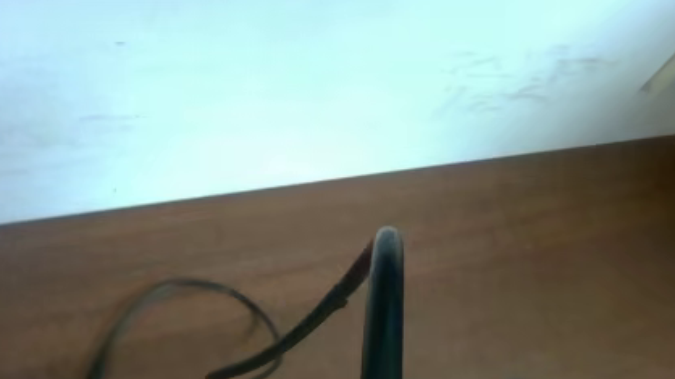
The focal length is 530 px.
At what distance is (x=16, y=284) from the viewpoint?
0.52 metres

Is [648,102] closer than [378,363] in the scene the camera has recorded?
No

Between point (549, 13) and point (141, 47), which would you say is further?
point (549, 13)

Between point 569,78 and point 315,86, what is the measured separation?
0.33 metres

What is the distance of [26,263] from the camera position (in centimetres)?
53.5

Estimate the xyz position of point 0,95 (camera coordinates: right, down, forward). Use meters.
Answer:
(-0.252, -0.069, 0.427)

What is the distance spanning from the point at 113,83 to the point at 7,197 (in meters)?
0.18

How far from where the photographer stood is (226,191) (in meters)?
0.62

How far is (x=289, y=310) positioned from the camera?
0.56m

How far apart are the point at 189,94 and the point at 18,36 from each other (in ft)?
0.42

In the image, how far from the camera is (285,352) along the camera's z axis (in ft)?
1.75

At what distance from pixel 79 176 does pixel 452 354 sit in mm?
425

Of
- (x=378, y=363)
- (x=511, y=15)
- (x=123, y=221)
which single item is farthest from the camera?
(x=123, y=221)

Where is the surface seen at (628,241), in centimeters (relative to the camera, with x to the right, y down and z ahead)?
(42.6, 7.5, 72.3)

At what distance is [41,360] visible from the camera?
0.49 metres

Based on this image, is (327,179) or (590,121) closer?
(327,179)

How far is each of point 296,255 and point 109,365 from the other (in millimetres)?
214

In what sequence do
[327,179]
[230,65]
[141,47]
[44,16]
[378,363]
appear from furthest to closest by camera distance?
1. [327,179]
2. [230,65]
3. [141,47]
4. [44,16]
5. [378,363]

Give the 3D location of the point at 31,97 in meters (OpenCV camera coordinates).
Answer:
(-0.235, -0.070, 0.436)

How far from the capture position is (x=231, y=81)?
48.2 cm

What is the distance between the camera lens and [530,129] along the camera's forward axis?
714mm

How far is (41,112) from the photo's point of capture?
0.45 meters

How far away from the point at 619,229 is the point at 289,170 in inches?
19.19
